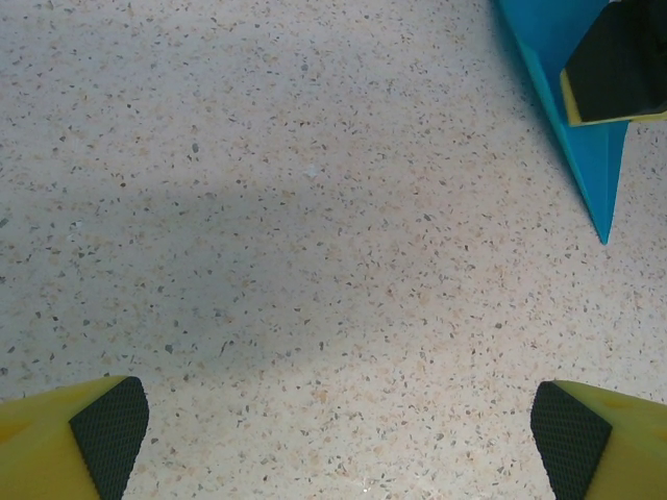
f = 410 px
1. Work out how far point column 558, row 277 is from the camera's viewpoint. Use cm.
about 25.0 centimetres
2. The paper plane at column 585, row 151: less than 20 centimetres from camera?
no
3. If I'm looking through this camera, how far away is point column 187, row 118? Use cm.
about 22.2 centimetres
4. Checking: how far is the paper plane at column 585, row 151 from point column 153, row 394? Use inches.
about 11.4 inches
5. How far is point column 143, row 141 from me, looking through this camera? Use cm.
about 21.3 centimetres
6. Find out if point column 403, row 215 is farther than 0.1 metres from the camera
yes
